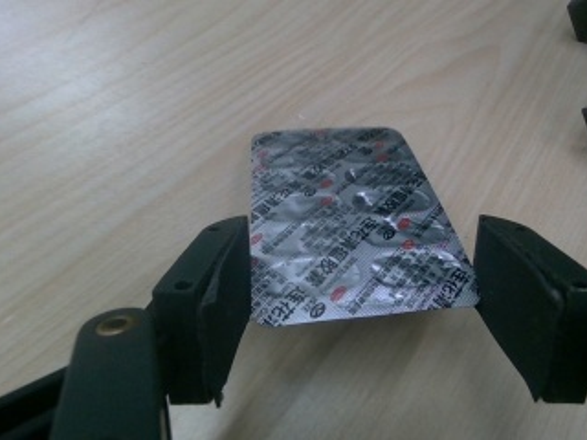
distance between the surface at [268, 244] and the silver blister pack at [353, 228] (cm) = 2.2
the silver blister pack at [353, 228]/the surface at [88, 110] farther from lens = surface at [88, 110]
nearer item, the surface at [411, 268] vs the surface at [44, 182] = surface at [411, 268]
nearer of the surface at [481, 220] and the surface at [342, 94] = surface at [481, 220]
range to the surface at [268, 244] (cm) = 10.0
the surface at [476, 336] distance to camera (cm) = 11.6
